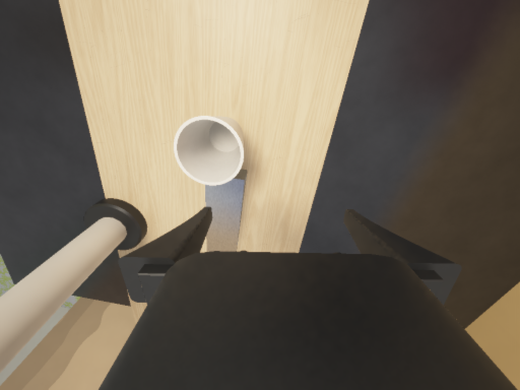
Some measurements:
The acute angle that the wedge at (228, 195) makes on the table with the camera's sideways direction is 81 deg.
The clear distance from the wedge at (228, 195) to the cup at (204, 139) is 14 mm.
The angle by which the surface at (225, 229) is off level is 11 deg.
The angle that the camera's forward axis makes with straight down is 27 deg.
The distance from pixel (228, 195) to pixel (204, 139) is 76 mm.
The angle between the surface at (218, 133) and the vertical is 90 deg.
